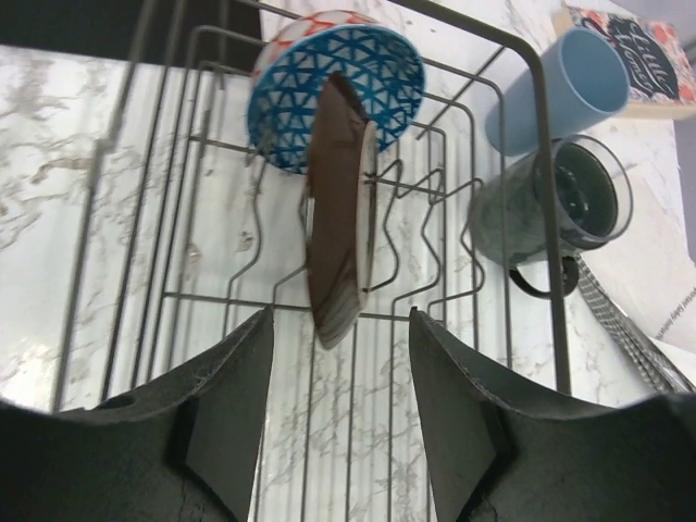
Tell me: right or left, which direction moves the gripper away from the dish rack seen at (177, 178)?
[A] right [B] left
A
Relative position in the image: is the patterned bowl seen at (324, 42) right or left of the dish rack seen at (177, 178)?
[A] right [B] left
A
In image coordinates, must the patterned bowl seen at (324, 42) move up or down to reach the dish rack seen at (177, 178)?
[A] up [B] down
B
